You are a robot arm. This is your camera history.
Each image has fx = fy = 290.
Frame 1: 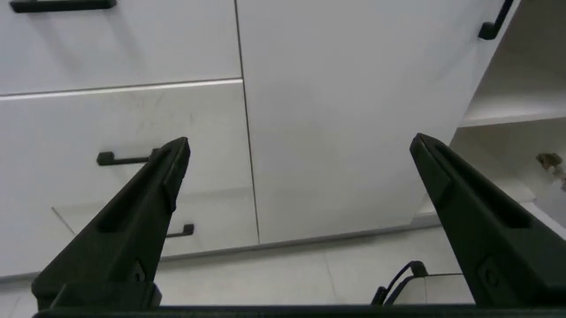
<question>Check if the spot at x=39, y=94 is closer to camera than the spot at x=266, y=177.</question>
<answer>Yes</answer>
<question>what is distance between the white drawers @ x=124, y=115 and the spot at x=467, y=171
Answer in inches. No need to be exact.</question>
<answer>The distance of the white drawers @ x=124, y=115 from the spot at x=467, y=171 is about 17 in.</answer>
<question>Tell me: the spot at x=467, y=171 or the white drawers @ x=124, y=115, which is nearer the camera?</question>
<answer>Between the spot at x=467, y=171 and the white drawers @ x=124, y=115, the one more in the foreground is the spot at x=467, y=171.</answer>
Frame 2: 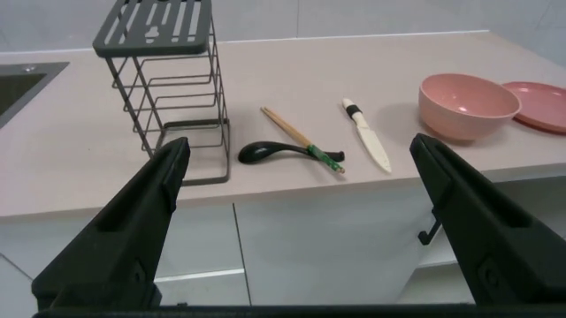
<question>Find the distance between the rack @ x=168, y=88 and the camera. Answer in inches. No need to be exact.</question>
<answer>In this image, the depth of the rack @ x=168, y=88 is roughly 25 in.</answer>
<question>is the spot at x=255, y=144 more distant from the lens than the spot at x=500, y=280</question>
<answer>Yes</answer>
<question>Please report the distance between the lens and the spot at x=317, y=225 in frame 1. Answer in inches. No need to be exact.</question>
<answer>The z-distance from the camera to the spot at x=317, y=225 in frame 1 is 27 in.</answer>
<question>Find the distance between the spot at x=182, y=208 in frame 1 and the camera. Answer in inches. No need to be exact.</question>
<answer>The spot at x=182, y=208 in frame 1 lies at roughly 22 in from the camera.</answer>
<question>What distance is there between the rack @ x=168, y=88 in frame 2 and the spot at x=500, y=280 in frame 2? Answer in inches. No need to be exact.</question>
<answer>The segment joining the rack @ x=168, y=88 in frame 2 and the spot at x=500, y=280 in frame 2 has a length of 26 in.</answer>
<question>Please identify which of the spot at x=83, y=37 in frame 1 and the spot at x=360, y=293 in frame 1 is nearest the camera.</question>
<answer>Of the spot at x=83, y=37 in frame 1 and the spot at x=360, y=293 in frame 1, the shallower in depth is the spot at x=83, y=37 in frame 1.</answer>
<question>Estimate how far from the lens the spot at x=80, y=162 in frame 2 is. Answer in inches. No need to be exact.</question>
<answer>The spot at x=80, y=162 in frame 2 sits 18 in from the camera.</answer>
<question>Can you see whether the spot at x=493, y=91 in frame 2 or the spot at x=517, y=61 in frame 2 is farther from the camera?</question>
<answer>Of the spot at x=493, y=91 in frame 2 and the spot at x=517, y=61 in frame 2, the one farther from the camera is the spot at x=517, y=61 in frame 2.</answer>
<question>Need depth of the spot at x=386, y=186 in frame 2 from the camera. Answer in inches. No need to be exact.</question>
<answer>The spot at x=386, y=186 in frame 2 is at a depth of 17 in.</answer>
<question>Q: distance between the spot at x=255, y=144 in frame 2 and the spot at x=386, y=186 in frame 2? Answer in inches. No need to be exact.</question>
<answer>Measured in 3D, the distance from the spot at x=255, y=144 in frame 2 to the spot at x=386, y=186 in frame 2 is 8 in.</answer>
